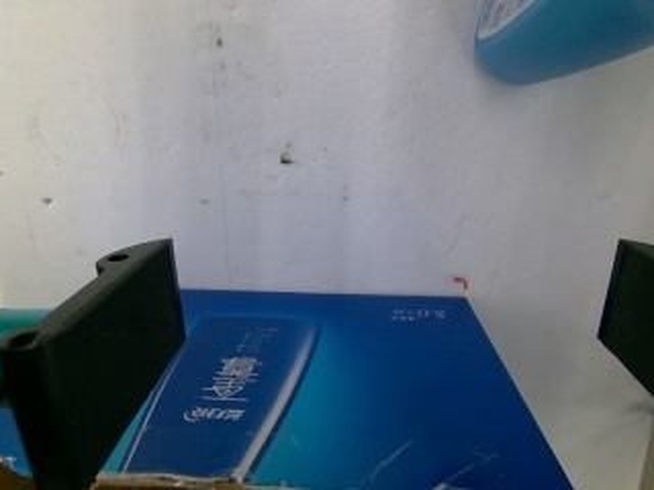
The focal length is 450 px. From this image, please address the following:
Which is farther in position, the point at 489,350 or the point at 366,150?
the point at 366,150

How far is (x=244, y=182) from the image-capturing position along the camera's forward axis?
27.6 centimetres

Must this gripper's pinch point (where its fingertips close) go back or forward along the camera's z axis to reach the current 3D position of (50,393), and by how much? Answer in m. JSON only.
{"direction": "back", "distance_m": 0.049}

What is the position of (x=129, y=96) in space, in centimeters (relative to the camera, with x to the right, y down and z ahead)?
(-11.6, -8.7, 26.8)

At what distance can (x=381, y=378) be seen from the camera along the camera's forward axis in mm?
194

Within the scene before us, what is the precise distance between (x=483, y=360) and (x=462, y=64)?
0.540 ft

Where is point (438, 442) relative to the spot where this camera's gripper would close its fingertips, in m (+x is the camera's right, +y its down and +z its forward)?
(0.024, 0.063, 0.042)

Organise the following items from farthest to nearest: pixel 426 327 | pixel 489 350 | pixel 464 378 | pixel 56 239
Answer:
pixel 56 239 > pixel 426 327 > pixel 489 350 > pixel 464 378

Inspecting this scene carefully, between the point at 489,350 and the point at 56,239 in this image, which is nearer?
the point at 489,350

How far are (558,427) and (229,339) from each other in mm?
246

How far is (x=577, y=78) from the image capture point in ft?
0.811

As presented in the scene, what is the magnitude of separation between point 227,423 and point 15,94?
239mm

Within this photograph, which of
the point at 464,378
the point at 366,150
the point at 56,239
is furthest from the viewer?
the point at 56,239

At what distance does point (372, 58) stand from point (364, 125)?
0.038 meters

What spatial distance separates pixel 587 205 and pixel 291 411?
21.9cm

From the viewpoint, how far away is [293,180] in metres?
0.274

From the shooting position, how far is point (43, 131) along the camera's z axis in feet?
0.908

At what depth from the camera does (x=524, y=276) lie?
28.1cm

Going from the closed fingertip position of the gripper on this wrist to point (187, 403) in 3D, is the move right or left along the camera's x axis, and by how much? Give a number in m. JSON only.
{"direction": "left", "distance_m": 0.071}

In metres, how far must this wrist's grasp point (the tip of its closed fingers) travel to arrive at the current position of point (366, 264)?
0.172

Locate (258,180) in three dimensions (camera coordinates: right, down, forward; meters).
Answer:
(-0.042, -0.039, 0.275)

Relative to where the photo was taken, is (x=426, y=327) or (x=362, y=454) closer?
(x=362, y=454)

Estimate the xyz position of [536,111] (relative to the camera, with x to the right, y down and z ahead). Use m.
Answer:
(0.123, -0.079, 0.254)

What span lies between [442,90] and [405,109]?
2.3 cm

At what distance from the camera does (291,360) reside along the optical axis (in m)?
0.208

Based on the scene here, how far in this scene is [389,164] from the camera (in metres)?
0.268

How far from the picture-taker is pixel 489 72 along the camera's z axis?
0.249m
